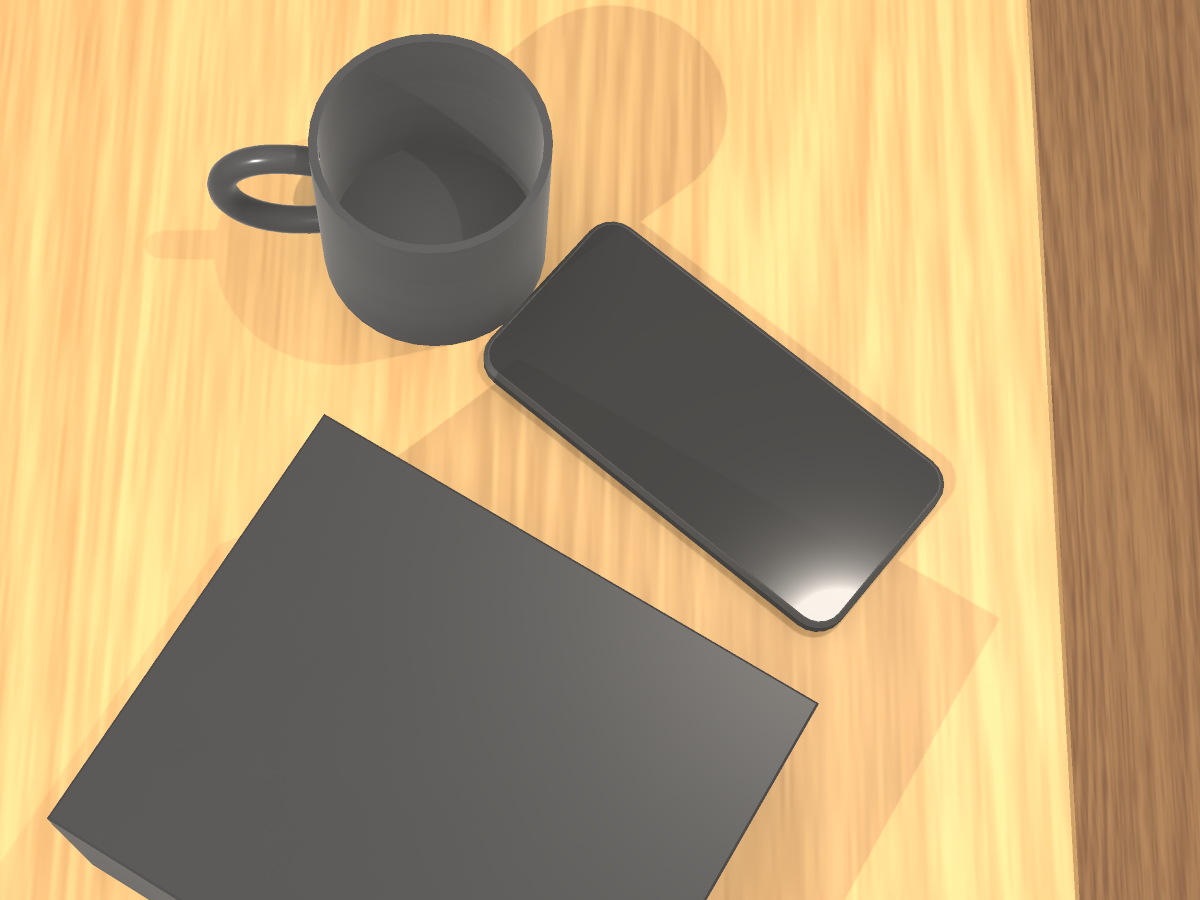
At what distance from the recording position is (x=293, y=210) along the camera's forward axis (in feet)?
2.632

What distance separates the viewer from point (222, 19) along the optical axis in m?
0.853

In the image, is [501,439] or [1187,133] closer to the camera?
[501,439]

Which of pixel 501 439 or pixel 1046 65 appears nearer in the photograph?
pixel 501 439

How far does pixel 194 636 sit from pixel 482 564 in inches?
3.53

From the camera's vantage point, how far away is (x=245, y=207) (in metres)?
0.791

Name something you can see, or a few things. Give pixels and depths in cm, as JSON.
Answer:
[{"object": "mug", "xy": [417, 179], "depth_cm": 83.1}]

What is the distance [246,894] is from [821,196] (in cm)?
34.1

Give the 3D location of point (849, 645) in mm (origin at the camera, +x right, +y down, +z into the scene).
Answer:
(86, 67, 785)

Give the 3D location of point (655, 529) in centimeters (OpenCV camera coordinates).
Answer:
(1.9, 2.8, 79.5)

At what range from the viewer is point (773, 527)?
2.589 ft

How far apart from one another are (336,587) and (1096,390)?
1227 mm

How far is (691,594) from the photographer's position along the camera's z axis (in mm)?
788

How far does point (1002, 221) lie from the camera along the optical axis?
842 millimetres

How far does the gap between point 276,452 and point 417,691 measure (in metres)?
0.147

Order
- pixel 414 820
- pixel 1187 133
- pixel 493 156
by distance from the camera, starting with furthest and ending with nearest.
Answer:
pixel 1187 133 → pixel 493 156 → pixel 414 820

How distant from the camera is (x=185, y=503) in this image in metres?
0.790

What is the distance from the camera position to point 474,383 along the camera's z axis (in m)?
0.810
